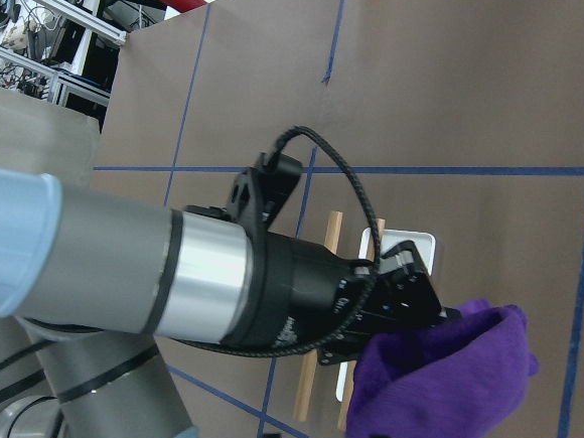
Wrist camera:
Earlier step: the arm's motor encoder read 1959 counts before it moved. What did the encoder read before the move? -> It read 1959 counts.
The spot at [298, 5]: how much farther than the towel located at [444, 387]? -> 541 mm, approximately.
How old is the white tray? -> I can't tell the tray's age from a photo.
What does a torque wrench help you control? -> It helps you control how tightly a bolt or nut is turned.
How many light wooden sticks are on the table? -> Two wooden sticks
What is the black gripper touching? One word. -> Cloth
